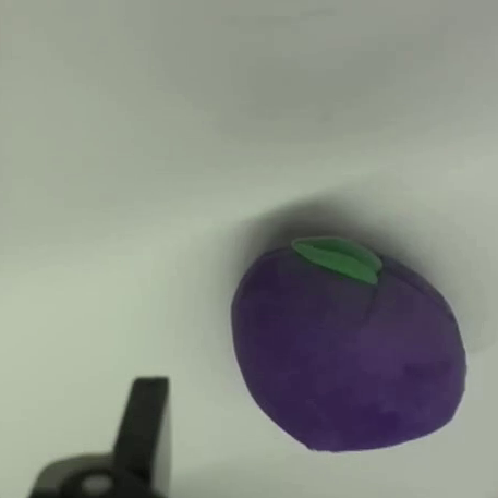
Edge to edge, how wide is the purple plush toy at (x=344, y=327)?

0.073 metres or so.

